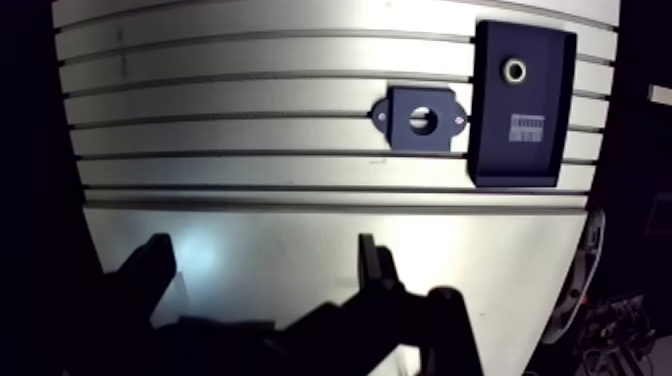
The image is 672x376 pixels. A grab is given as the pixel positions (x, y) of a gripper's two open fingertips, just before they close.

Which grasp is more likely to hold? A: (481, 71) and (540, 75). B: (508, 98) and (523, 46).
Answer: B

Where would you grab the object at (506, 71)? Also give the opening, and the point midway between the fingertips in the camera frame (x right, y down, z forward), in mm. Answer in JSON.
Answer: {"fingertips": [[506, 92], [517, 49]], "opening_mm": 57, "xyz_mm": [223, -157, 418]}

